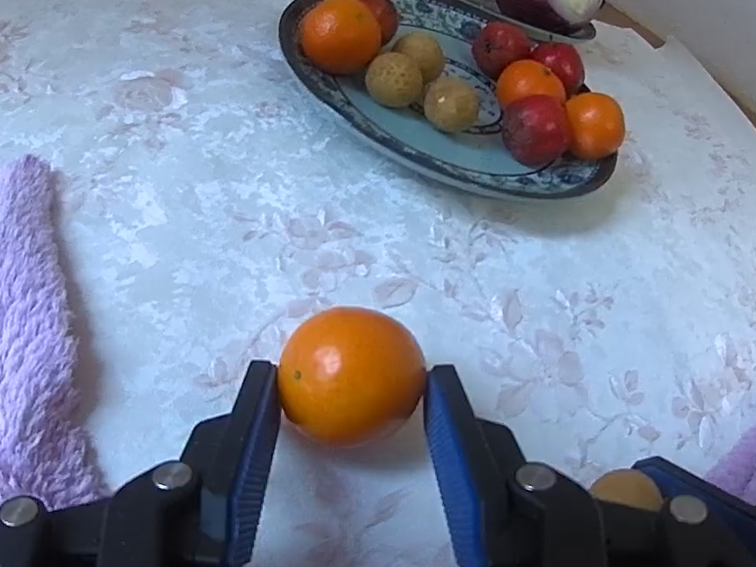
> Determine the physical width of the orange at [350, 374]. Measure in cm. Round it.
3 cm
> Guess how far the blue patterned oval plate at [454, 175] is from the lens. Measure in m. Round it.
0.18 m
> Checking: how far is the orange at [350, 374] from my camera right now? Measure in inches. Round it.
4 in
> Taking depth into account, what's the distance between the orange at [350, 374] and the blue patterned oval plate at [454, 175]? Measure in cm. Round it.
10 cm
